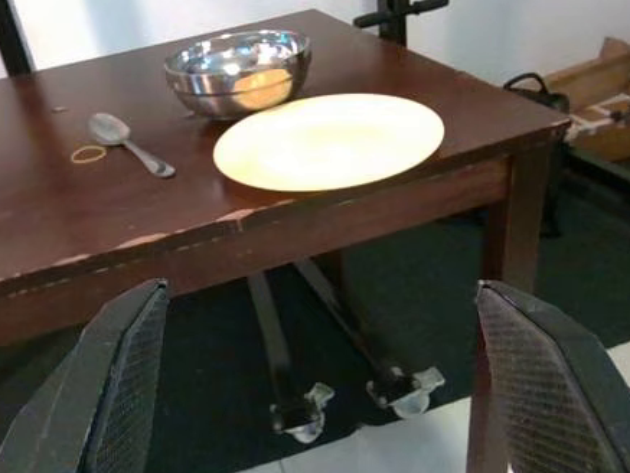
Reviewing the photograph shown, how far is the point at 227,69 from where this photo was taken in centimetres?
65.4

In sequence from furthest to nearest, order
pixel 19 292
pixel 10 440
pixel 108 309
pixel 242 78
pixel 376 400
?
pixel 376 400
pixel 242 78
pixel 19 292
pixel 108 309
pixel 10 440

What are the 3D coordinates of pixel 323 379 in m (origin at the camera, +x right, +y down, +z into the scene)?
(0.014, 0.272, 1.115)

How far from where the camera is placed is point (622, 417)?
7.5 centimetres

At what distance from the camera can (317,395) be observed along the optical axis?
1.005m

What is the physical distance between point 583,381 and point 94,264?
15.58 inches

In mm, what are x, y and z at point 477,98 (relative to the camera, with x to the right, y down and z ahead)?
(156, -133, 575)

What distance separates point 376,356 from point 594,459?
992mm

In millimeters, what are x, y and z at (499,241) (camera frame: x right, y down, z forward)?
(173, 5, 570)

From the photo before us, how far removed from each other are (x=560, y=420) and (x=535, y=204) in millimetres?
502

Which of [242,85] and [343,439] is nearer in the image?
[242,85]

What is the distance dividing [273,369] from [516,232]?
57.9cm

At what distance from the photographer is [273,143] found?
1.761 feet

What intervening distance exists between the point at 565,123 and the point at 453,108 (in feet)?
0.321

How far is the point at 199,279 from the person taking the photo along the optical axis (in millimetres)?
469

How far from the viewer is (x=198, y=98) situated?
58.6cm

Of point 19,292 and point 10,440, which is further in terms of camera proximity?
point 19,292

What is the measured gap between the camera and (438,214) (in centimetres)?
52.1

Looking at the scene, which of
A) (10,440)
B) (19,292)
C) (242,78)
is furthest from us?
(242,78)

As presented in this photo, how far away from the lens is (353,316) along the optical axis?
1123 millimetres

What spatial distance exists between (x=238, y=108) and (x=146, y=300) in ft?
1.675

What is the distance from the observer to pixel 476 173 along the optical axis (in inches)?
20.11

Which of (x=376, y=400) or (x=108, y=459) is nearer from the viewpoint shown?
(x=108, y=459)
